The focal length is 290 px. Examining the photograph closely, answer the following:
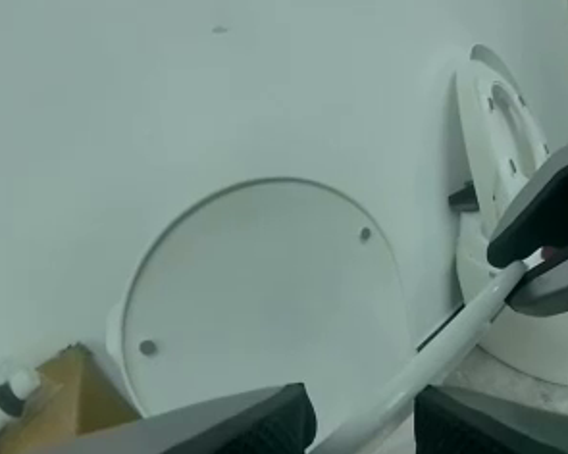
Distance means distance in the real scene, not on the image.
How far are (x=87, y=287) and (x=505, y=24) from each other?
1556 millimetres

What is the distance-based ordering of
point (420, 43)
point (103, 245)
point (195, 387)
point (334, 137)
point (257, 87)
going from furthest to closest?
point (420, 43) → point (334, 137) → point (257, 87) → point (103, 245) → point (195, 387)

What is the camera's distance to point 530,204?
0.144 metres

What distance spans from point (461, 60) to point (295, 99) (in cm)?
53.6

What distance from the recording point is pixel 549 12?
3.546 ft

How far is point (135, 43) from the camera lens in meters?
0.393

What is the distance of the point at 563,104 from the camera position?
1.343m

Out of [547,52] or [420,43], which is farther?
[547,52]

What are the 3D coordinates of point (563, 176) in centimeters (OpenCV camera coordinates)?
(17.1, -3.5, 12.8)

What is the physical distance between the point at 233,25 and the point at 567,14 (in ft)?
8.806

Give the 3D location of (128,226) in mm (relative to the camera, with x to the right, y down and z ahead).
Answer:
(-238, -3, 439)

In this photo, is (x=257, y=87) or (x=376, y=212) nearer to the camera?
(x=257, y=87)

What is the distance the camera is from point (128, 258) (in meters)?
0.446

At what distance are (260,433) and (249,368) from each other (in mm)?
264

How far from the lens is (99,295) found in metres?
0.431

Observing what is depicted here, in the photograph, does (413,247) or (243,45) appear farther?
(413,247)

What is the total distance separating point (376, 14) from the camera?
1.852 feet

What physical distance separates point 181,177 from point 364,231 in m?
0.295

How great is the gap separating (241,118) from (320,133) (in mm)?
160

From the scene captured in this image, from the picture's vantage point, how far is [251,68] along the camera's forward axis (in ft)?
1.567

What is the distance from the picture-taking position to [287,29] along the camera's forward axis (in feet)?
1.608

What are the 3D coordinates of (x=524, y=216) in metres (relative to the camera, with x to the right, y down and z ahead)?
(0.152, -0.009, 0.146)

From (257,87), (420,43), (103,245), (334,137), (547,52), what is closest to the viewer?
(103,245)
